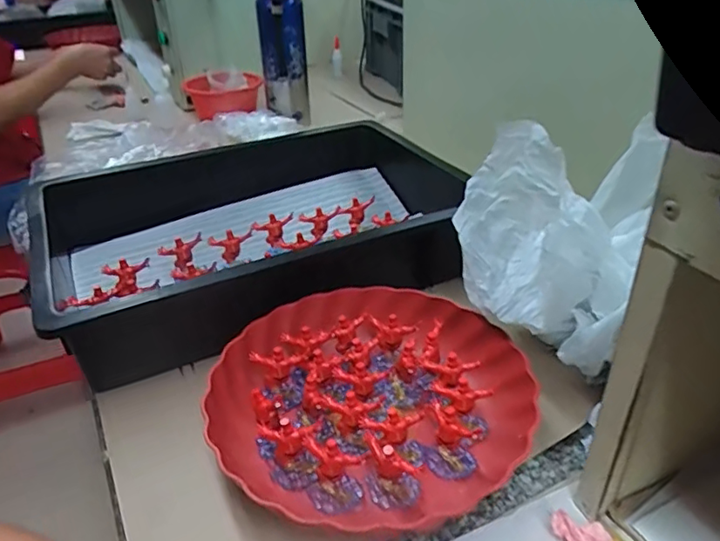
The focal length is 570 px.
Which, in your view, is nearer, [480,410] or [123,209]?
[480,410]

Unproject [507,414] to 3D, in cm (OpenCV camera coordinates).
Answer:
(11.3, 11.1, 44.0)

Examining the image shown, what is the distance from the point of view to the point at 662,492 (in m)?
0.382

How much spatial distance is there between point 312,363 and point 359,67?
98.5cm

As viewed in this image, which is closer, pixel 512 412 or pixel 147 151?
pixel 512 412

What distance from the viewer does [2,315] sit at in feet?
5.529

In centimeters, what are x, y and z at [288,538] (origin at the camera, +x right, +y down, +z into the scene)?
(-5.1, 19.0, 40.5)

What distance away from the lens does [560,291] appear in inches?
16.19

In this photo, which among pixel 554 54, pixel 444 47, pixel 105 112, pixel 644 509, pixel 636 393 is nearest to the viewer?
pixel 636 393

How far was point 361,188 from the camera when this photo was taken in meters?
0.768

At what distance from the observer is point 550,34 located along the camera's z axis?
95.1 cm

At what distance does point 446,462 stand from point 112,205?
22.74 inches

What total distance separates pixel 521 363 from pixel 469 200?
0.142 metres

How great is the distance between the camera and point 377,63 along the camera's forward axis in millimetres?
1202

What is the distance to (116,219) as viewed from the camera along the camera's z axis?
0.812m

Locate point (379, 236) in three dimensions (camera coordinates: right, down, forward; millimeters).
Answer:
(18, -32, 529)

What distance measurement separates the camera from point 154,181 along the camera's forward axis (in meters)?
0.726

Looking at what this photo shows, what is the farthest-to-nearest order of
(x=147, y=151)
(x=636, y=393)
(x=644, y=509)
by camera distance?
(x=147, y=151) → (x=644, y=509) → (x=636, y=393)

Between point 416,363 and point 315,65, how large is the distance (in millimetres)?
969

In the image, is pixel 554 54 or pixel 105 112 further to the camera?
pixel 105 112

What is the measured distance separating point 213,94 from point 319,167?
0.864 feet

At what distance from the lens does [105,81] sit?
47.78 inches

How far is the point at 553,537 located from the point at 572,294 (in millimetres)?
164
